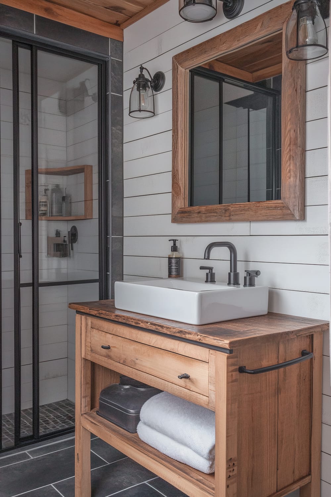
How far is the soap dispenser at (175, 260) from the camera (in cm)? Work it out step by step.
Edges: (174, 239), (174, 278)
Real size ~ 18.4 cm
Apparent size = 278 - 239 = 39 px
Focal length ~ 420 px
Distance = focal length * real size / apparent size = 420 * 18.4 / 39 = 198.2 cm
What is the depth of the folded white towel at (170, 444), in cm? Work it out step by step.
Edges: (136, 429), (214, 471)
Real size ~ 28.6 cm
Apparent size = sqrt((214 - 136)**2 + (471 - 429)**2) = 89 px
Distance = focal length * real size / apparent size = 420 * 28.6 / 89 = 135.0 cm
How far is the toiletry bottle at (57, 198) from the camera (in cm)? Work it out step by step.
Edges: (56, 184), (56, 216)
Real size ~ 17.7 cm
Apparent size = 216 - 184 = 32 px
Distance = focal length * real size / apparent size = 420 * 17.7 / 32 = 232.3 cm
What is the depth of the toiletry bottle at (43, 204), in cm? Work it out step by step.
Edges: (44, 188), (44, 216)
Real size ~ 15.6 cm
Apparent size = 216 - 188 = 28 px
Distance = focal length * real size / apparent size = 420 * 15.6 / 28 = 234.0 cm
